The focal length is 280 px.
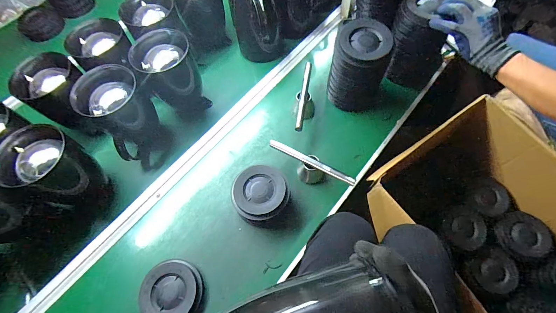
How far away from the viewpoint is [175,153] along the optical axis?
75.9 centimetres

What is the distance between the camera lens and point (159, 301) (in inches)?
21.22

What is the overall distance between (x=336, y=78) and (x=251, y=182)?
0.32m

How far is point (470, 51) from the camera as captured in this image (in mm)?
578

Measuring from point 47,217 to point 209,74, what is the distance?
1.715ft

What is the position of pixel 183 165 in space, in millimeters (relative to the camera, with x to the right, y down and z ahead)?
(-230, 21, 684)

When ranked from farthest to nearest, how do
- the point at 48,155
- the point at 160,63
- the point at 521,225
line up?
1. the point at 521,225
2. the point at 160,63
3. the point at 48,155

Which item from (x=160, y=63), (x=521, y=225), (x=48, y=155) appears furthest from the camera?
(x=521, y=225)

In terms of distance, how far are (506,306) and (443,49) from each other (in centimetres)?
68.4

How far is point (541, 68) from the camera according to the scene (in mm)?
514

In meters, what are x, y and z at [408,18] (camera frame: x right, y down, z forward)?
(0.294, -0.312, 0.632)

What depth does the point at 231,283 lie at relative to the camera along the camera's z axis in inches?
22.29

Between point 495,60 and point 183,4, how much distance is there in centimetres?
72.5

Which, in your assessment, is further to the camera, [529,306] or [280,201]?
[529,306]

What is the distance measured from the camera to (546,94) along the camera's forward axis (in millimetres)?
512

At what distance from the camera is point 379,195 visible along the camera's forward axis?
2.079ft

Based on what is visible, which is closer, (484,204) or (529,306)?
(529,306)

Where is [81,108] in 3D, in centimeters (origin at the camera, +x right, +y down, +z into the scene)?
(-38.8, -9.5, 55.4)

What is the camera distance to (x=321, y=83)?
0.80m

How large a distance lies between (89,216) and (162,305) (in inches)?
12.23

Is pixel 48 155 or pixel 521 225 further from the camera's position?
pixel 521 225

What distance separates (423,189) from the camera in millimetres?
805

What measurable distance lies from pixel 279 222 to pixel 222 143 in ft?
0.82
